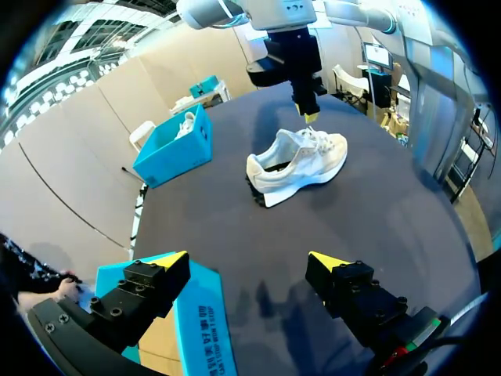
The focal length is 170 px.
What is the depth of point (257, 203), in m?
0.412
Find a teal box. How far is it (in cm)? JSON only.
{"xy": [164, 158], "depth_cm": 54.3}
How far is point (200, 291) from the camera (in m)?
0.233
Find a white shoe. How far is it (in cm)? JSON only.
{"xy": [310, 156], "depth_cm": 33.1}
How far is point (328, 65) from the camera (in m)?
1.659
